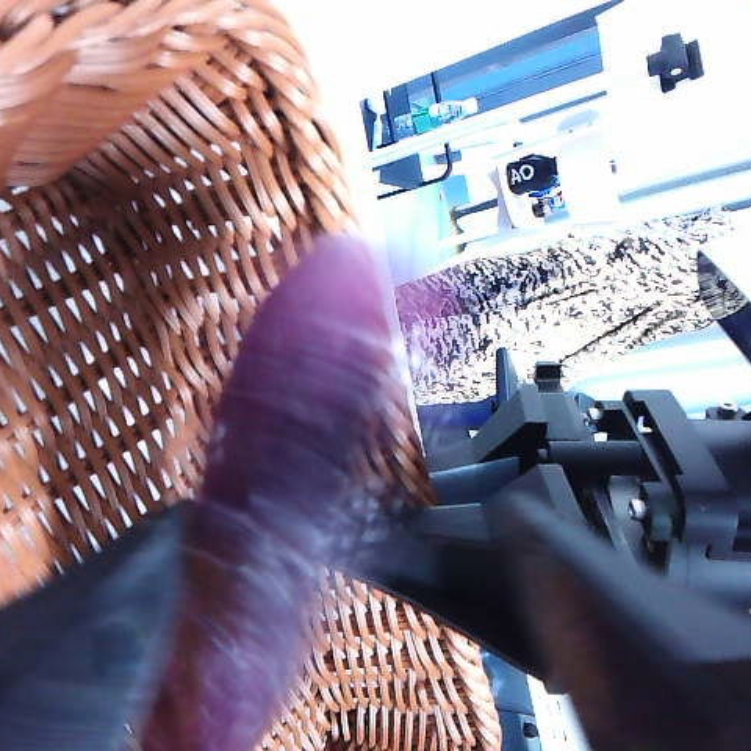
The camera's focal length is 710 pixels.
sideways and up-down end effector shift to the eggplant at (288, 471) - left: 1.2 cm, up: 0.3 cm
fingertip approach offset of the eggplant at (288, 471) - 1.3 cm
